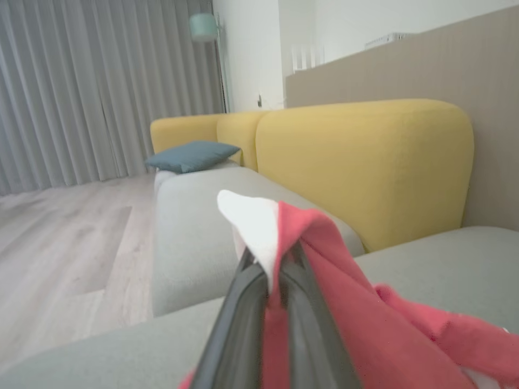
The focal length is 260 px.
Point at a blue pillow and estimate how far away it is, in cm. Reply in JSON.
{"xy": [192, 154], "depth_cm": 166.9}
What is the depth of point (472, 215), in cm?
79.3
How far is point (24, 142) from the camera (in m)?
2.893
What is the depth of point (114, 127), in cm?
321.2
